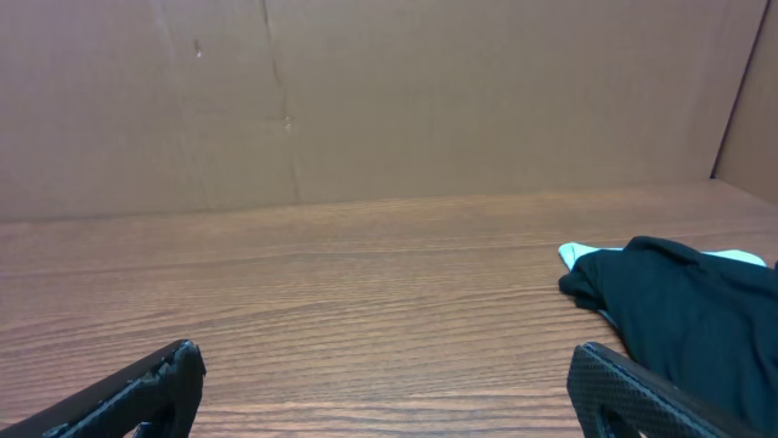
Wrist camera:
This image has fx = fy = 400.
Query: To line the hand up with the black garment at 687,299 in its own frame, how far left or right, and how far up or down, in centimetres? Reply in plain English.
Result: To center the black garment at 687,299 on the tool axis, the gripper moves 24.9 cm to the right and 12.5 cm down.
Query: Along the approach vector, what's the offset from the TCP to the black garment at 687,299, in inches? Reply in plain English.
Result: The approach depth from the fingertips to the black garment at 687,299 is about 7.7 in.
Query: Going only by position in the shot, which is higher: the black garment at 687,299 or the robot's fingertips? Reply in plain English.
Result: In the shot, the black garment at 687,299 appears higher than the robot's fingertips.
